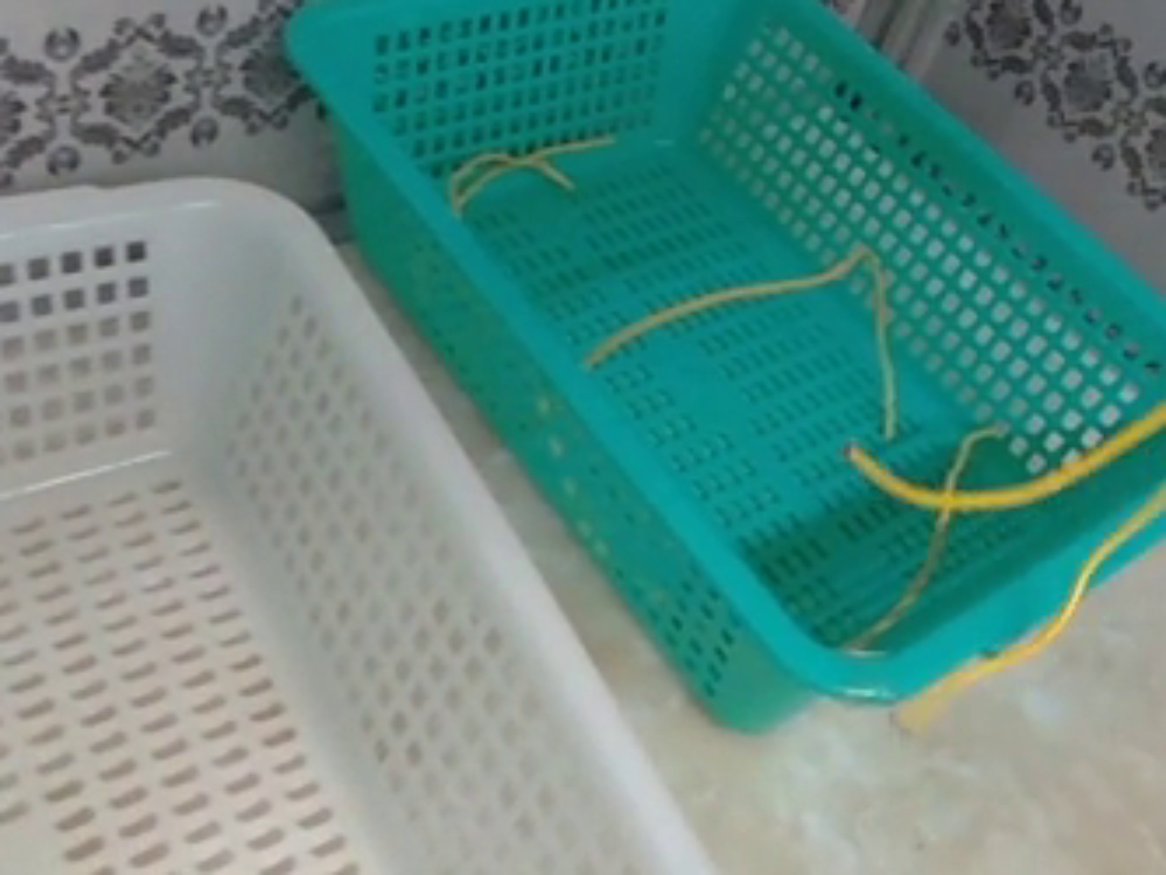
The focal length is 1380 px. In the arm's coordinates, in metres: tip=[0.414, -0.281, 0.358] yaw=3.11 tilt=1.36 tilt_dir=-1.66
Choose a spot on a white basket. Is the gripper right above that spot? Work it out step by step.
White basket: pixel (309, 792)
Going straight down, the gripper lands: below the image
Offset right in the image ≈ -0.006 m
Offset up in the image ≈ 0.173 m
Image right, in the arm's axes = (cos(yaw), sin(yaw)) = (cos(3.11), sin(3.11)) = (-1.000, 0.032)
Image up, in the arm's axes = (-sin(yaw), cos(yaw)) = (-0.032, -1.000)
Move = offset right × image right + offset up × image up = -0.006 × (-1.000, 0.032) + 0.173 × (-0.032, -1.000) = (0.000, -0.173) m
Target = tip + move = (0.414, -0.281) + (0.000, -0.173) = (0.414, -0.454) m
Distance to move = √(0.000² + (-0.173)²) = 0.173 m
Lined up (within 0.02 m)? 0.173 ≥ 0.02, so no
